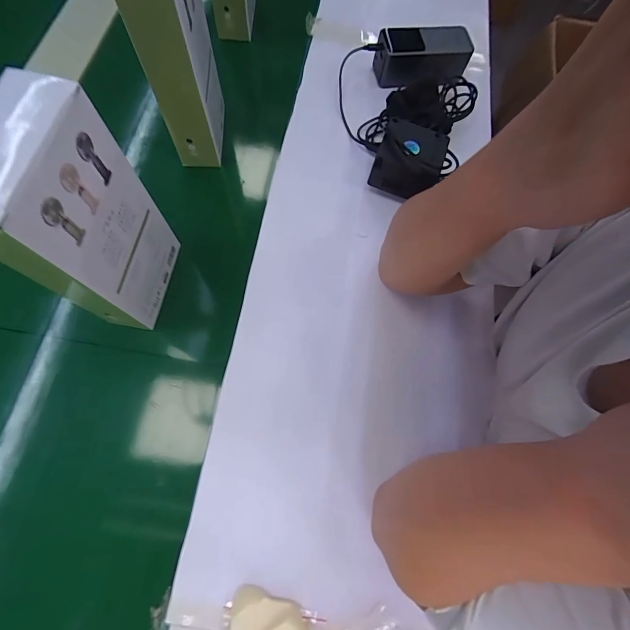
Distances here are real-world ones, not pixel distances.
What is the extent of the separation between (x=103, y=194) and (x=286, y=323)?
0.211 meters

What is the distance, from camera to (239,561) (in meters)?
0.284

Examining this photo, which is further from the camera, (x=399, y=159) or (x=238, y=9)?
(x=238, y=9)

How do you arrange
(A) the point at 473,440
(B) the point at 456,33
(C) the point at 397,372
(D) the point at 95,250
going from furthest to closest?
(B) the point at 456,33
(C) the point at 397,372
(A) the point at 473,440
(D) the point at 95,250

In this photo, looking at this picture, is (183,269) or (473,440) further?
(183,269)

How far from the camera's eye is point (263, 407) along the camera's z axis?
351 mm

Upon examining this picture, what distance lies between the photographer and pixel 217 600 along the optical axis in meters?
0.278

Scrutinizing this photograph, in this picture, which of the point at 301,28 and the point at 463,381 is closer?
the point at 463,381

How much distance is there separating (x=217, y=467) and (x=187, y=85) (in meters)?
0.381

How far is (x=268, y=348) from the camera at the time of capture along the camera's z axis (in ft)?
1.224

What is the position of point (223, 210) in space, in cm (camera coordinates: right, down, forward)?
(-13.3, -15.1, 47.3)

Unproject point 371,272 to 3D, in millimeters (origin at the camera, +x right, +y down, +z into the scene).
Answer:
(69, -52, 398)

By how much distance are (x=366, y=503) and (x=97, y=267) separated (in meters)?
0.312

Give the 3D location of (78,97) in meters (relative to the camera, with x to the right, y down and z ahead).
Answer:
(-0.152, -0.139, 0.209)

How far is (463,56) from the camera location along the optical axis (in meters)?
0.464

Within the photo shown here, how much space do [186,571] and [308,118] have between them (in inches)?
21.04

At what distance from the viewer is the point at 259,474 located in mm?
315

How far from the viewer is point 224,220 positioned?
477 mm

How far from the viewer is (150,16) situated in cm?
27.2

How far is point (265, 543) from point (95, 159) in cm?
33.6

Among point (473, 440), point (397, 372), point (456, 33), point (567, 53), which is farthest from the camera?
point (567, 53)

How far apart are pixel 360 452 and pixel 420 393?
0.302 feet

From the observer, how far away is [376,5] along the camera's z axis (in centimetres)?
67.0
